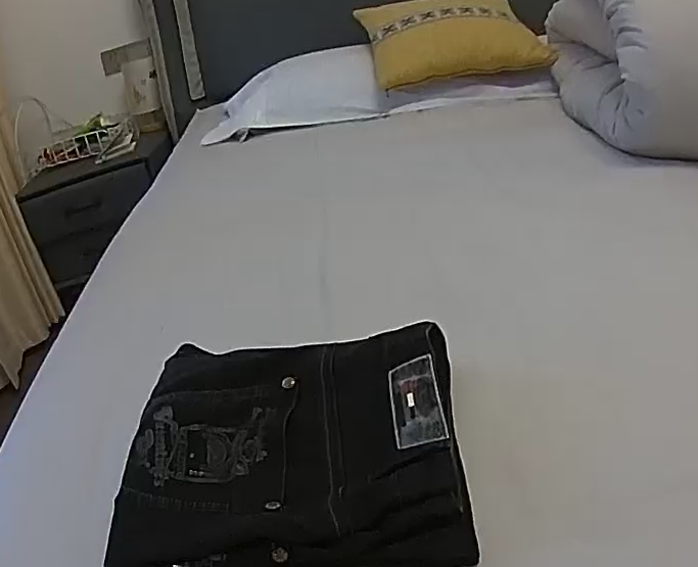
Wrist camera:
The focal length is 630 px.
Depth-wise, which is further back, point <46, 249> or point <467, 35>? point <46, 249>
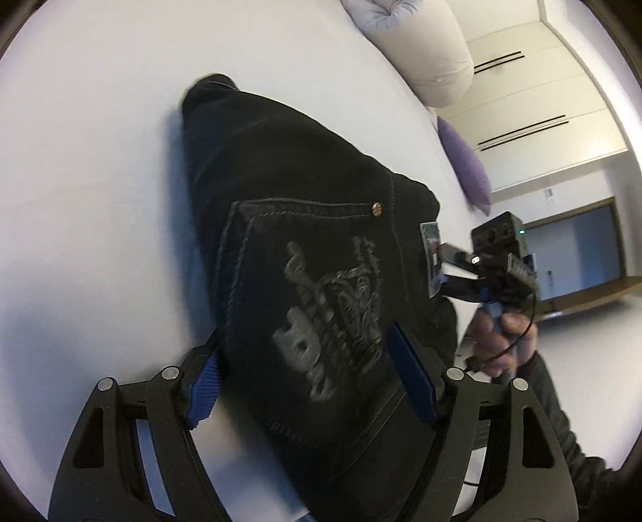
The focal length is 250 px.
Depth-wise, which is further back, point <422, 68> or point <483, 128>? point <483, 128>
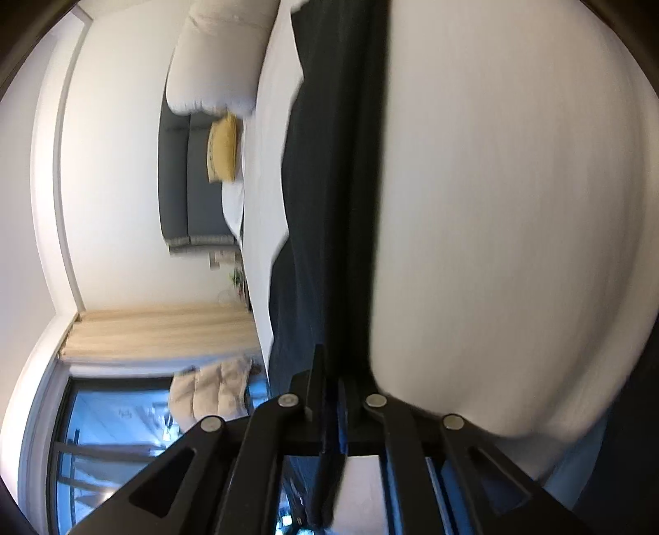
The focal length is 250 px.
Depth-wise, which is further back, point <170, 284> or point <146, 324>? point <170, 284>
